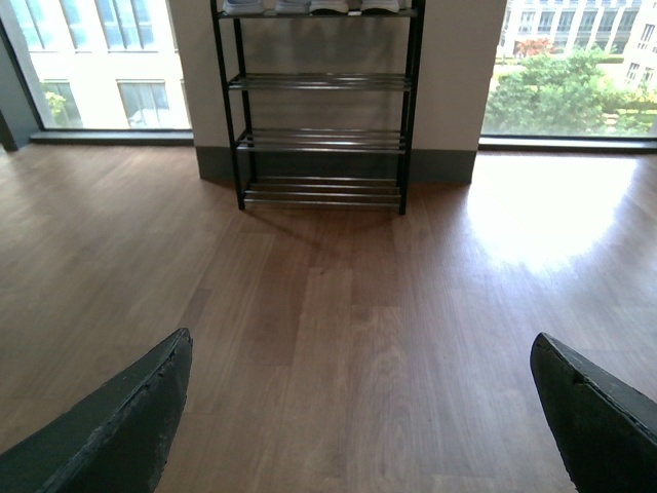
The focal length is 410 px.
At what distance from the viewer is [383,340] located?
796 mm

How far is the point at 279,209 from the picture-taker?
1248 mm

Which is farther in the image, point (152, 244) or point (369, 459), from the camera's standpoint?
point (152, 244)

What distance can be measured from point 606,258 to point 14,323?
4.487 ft

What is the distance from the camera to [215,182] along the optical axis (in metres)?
1.415

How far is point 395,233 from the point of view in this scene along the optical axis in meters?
1.130

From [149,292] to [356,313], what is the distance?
1.540 feet

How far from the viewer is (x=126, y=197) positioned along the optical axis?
1.313m

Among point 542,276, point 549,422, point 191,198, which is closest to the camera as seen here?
point 549,422

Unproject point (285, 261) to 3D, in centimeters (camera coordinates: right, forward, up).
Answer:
(-10.7, 102.1, -2.5)

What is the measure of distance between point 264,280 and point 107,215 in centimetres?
60.1

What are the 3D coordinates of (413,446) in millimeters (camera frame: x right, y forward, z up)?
(129, 619, -297)

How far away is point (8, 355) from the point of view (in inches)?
30.30

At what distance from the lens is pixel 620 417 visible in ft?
0.238

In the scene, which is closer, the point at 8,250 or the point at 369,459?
the point at 369,459

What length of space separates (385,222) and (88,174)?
1.090m

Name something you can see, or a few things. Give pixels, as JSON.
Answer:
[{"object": "grey baseboard", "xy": [441, 164]}, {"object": "shoe rack", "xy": [318, 139]}]

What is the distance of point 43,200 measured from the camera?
1.303 metres
